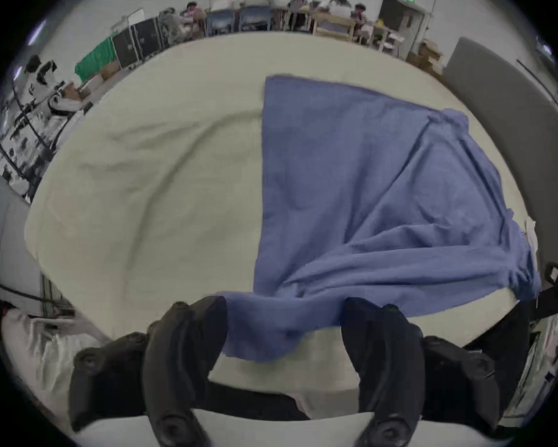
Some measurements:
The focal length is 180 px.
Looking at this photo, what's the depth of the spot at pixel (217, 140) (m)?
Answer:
Approximately 0.212m.
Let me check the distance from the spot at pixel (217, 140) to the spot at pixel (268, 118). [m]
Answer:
About 0.085m, straight-line.
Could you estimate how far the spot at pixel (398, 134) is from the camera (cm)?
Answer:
Maybe 24.2cm.
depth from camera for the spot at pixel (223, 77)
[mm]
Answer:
Its depth is about 306mm.
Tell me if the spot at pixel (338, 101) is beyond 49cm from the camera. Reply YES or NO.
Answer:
NO.
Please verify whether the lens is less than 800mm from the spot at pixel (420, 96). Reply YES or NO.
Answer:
YES.
